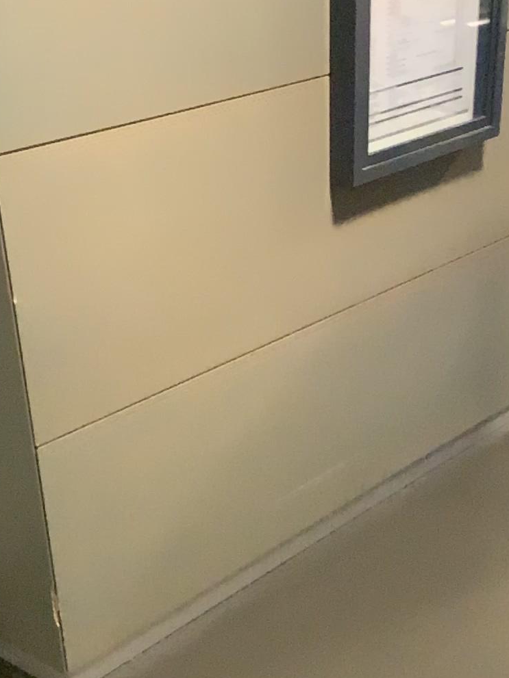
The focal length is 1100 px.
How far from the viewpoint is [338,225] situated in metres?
2.38

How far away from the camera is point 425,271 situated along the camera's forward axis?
105 inches

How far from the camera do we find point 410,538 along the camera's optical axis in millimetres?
2637

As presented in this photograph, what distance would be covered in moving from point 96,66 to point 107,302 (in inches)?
15.7

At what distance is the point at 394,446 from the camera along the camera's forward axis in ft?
9.10

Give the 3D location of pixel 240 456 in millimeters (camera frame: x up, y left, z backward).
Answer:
(-252, 29, -2340)

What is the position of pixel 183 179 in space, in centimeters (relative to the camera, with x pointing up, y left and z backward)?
(29, 13, -203)

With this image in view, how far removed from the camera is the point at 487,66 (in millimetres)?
2609

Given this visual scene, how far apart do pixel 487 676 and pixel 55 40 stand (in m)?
1.43

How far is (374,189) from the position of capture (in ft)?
7.88

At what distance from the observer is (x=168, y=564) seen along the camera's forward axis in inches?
88.8

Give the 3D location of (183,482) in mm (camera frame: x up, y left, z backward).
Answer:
(-293, 143, -2226)

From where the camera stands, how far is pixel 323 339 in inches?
96.1

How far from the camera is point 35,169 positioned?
177cm
